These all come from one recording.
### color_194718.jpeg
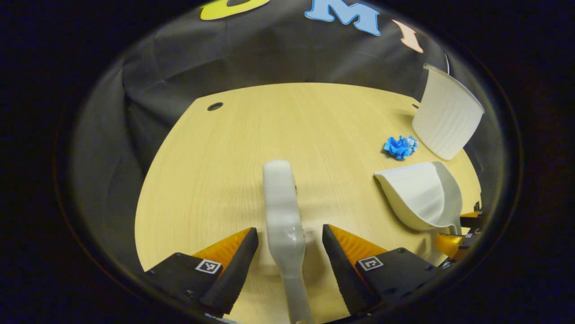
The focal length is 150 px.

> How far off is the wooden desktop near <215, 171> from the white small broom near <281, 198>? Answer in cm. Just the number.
16.3
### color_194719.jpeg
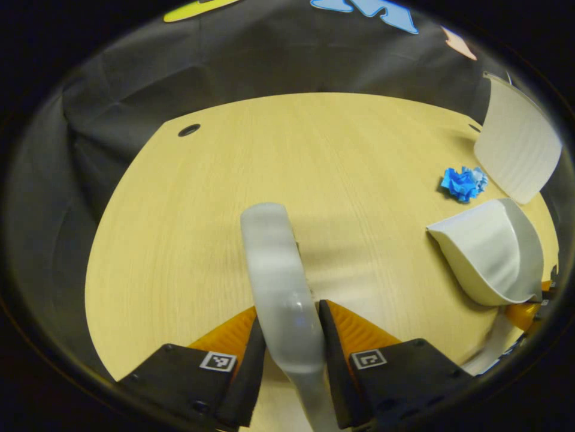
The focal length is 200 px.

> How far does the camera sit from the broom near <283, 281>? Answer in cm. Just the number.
10.9
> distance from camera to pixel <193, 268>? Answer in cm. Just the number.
17.5
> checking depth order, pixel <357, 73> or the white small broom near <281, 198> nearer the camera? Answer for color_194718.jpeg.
white small broom near <281, 198>
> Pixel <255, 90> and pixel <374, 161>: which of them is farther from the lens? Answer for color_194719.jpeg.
pixel <255, 90>
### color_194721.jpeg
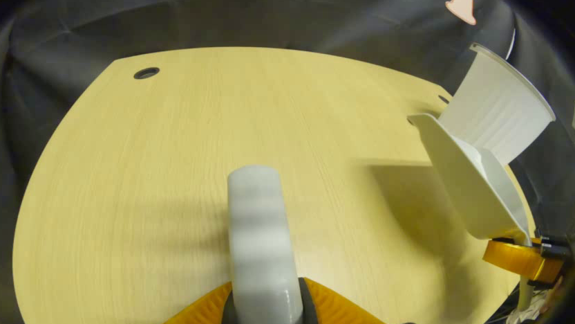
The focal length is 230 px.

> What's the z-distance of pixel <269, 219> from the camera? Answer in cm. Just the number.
12.7
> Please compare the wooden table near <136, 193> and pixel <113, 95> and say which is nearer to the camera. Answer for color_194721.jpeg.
wooden table near <136, 193>
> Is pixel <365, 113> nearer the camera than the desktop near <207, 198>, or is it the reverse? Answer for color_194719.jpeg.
desktop near <207, 198>
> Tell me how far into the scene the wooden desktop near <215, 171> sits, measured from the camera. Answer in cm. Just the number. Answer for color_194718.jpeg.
23.8
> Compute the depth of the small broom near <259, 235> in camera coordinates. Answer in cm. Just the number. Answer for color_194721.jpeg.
11.9
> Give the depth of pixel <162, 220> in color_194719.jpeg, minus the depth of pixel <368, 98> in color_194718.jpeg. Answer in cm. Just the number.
-19.1
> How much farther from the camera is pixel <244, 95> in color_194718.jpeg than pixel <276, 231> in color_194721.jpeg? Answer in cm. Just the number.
30.0
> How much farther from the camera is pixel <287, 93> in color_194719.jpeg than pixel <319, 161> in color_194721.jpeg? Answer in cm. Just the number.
13.3
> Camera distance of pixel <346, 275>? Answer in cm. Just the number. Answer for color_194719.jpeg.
15.8
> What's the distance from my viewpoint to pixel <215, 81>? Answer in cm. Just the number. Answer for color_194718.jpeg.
42.1
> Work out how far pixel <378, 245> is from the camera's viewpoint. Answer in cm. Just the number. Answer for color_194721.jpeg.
22.3
